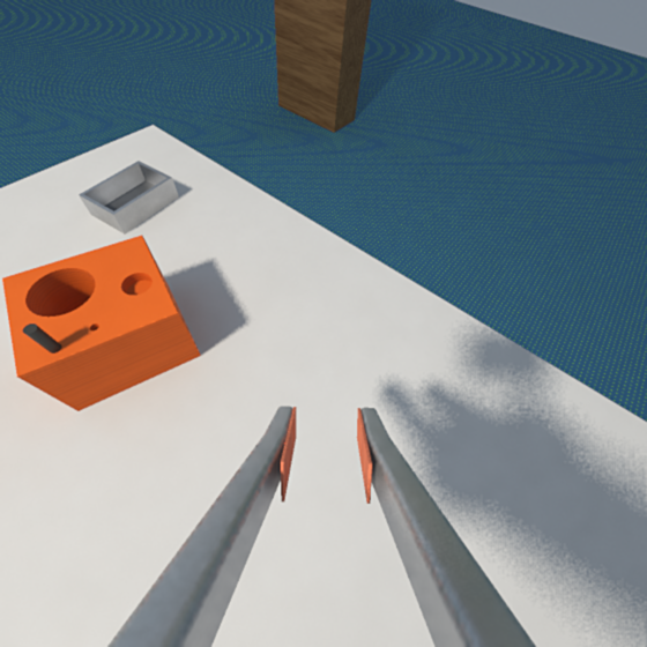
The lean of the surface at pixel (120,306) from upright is 90°.
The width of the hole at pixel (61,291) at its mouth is 4 centimeters.
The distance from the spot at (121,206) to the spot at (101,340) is 22 centimeters.
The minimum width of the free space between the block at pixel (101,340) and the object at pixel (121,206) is 9 centimeters.
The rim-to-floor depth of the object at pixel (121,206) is 2 centimeters.
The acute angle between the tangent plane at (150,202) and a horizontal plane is 90°.
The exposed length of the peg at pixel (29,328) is 2 centimeters.
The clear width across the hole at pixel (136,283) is 2 centimeters.
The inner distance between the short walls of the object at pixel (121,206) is 7 centimeters.
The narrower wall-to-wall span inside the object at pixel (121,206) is 4 centimeters.
